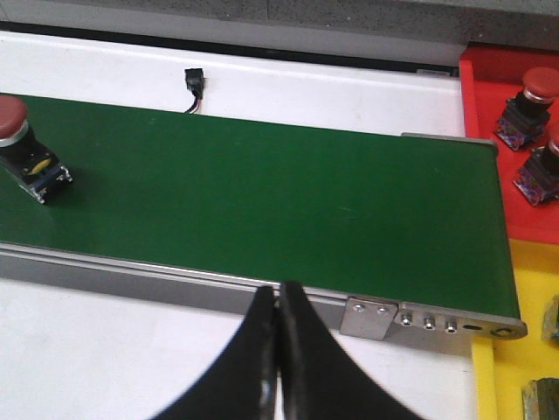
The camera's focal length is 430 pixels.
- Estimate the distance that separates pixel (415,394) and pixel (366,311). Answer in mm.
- About 78 mm.
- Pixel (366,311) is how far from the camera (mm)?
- About 292 mm.
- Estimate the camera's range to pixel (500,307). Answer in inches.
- About 10.9 in.
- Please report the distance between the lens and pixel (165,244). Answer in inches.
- About 12.2 in.
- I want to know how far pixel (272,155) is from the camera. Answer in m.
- About 0.356 m.
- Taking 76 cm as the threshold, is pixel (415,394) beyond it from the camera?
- No.
